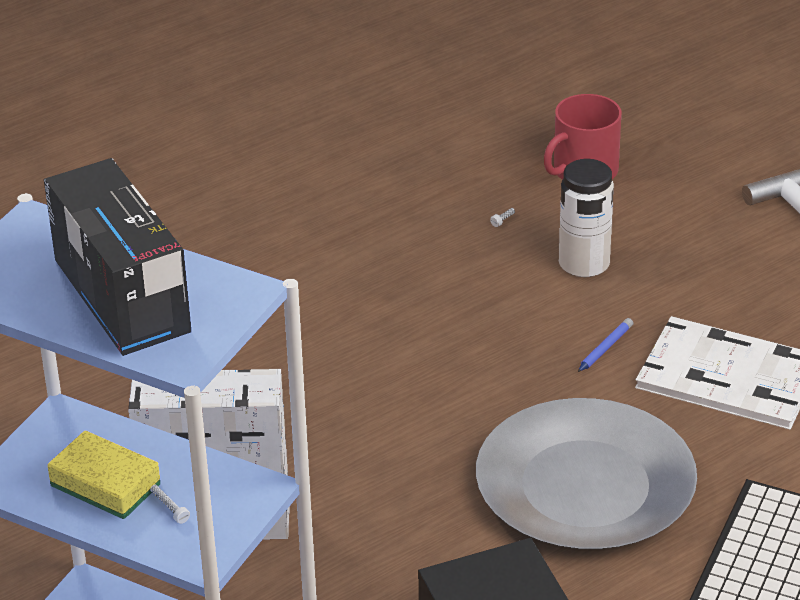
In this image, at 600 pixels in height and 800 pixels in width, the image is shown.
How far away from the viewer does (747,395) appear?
261.0 cm

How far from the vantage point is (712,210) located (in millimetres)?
2914

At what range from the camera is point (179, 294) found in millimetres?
1930

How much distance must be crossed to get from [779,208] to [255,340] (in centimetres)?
71.0

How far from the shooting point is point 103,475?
213.1 centimetres

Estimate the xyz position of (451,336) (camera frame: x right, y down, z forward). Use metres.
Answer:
(0.062, 0.044, 2.724)

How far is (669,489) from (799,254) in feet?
1.584

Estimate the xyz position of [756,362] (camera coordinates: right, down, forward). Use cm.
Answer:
(41.9, 7.3, 265.6)

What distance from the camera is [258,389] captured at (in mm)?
2358

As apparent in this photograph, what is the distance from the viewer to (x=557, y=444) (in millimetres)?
2564

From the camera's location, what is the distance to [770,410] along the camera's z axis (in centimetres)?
258.9

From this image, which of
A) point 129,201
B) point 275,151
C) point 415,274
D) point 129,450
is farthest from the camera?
point 275,151

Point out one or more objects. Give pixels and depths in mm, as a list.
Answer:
- plate [586, 473]: 2525 mm
- box [118, 256]: 1897 mm

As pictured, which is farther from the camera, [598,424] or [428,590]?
[598,424]

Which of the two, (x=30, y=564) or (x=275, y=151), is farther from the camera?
(x=275, y=151)

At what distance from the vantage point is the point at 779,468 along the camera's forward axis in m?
2.532

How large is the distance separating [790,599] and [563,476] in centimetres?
30.4

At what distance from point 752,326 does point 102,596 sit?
2.832 feet
